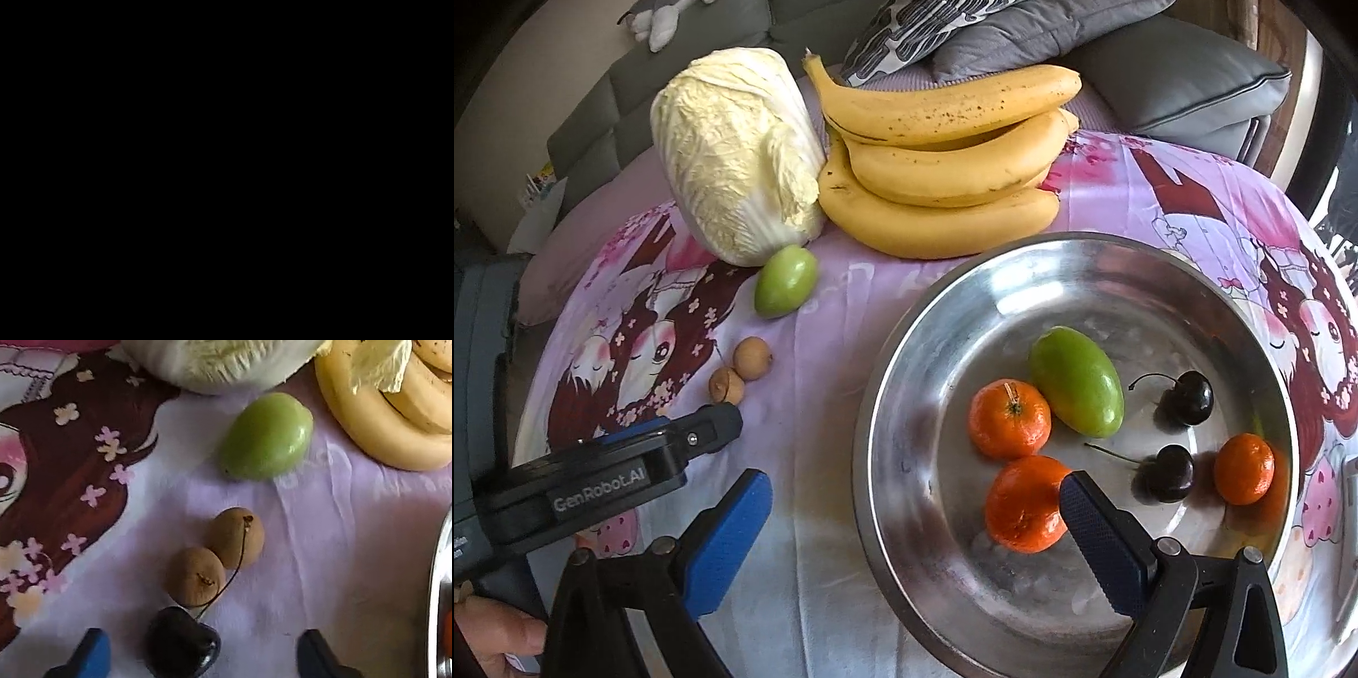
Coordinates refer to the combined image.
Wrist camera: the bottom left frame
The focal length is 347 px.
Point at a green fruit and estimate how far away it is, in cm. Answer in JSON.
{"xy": [266, 438], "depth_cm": 15.3}
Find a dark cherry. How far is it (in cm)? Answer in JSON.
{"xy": [183, 652], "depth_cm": 12.5}
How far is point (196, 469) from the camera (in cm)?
16.8
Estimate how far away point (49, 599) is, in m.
0.13
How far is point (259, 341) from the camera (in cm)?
12.8
